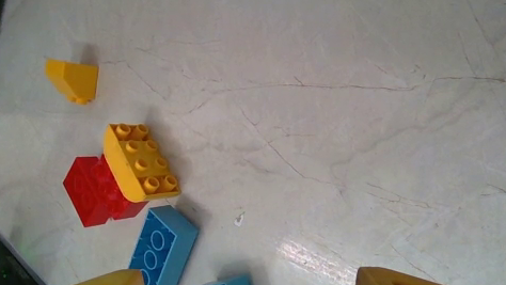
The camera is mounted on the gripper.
> If you faced the camera, which of your ears, right or left, would be farther from the yellow brick at x=143, y=175?
left
> Compared with the spot now at the image centre, does the yellow brick at x=143, y=175 slip out of the picture earlier or later when the camera turns right?
earlier
